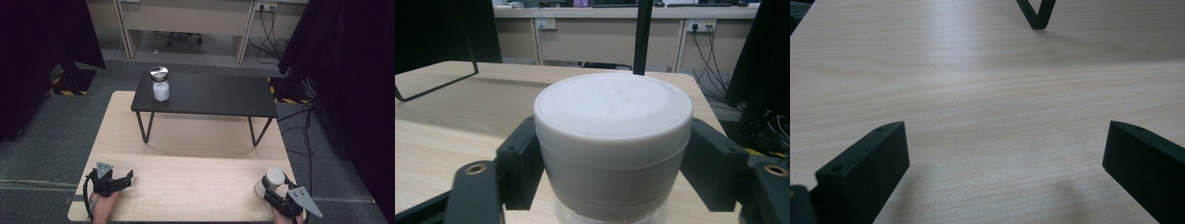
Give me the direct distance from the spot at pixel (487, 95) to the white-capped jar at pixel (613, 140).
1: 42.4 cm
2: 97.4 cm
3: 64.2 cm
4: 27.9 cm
1: 42.4 cm
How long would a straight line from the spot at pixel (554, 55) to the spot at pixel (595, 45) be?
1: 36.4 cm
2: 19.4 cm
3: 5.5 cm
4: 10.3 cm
1: 36.4 cm
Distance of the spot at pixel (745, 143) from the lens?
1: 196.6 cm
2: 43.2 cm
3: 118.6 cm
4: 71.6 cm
3: 118.6 cm
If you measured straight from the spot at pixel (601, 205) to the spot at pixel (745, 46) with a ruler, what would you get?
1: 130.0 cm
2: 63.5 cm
1: 130.0 cm
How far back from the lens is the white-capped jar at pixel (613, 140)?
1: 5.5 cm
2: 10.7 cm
1: 5.5 cm
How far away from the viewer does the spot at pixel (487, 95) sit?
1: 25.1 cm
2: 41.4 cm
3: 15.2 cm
2: 41.4 cm
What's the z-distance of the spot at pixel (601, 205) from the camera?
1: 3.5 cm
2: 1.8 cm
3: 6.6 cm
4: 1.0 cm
3: 6.6 cm
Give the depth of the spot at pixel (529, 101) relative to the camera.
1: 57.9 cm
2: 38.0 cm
2: 38.0 cm
